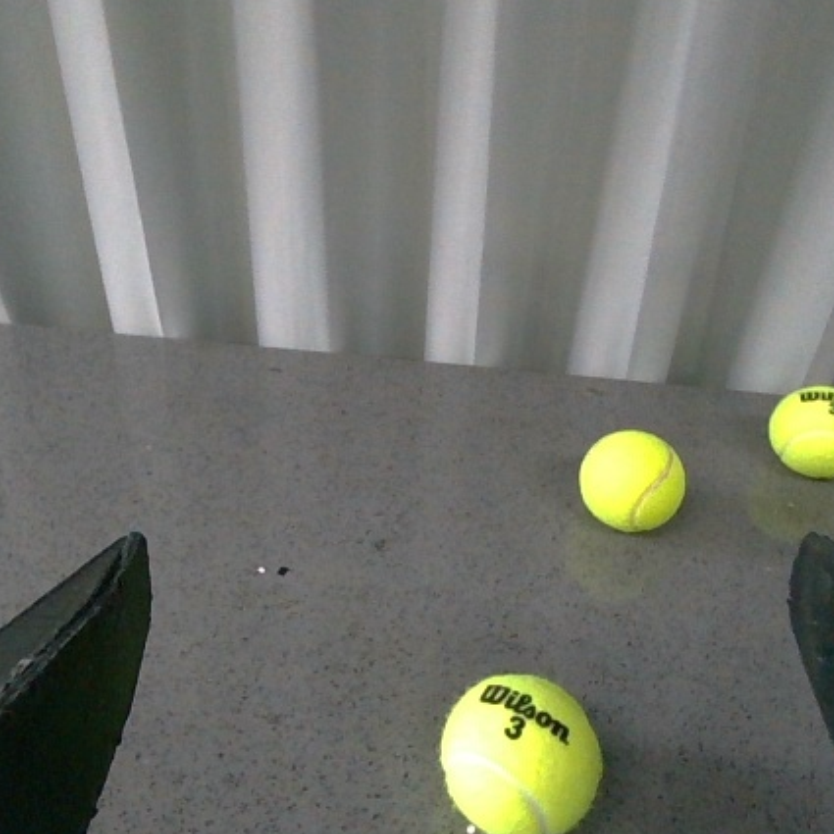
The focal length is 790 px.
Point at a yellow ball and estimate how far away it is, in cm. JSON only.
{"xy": [519, 758], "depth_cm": 31.9}
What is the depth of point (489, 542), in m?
0.516
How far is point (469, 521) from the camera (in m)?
0.533
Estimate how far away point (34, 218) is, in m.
0.729
